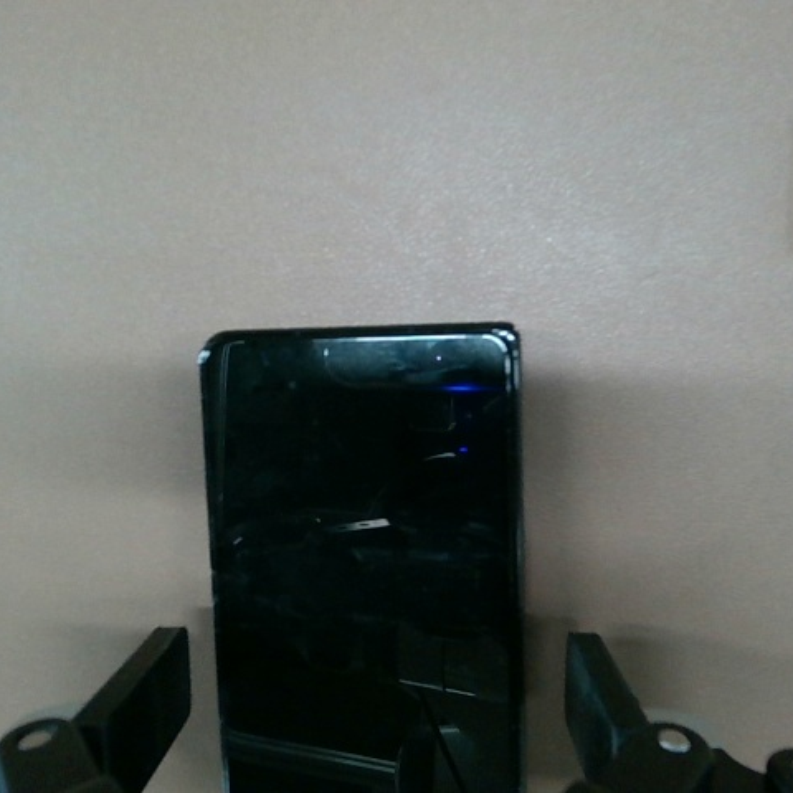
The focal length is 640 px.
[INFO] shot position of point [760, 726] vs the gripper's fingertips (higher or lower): lower
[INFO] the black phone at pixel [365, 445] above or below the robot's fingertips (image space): above
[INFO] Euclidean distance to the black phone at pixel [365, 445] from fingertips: 0.059 metres
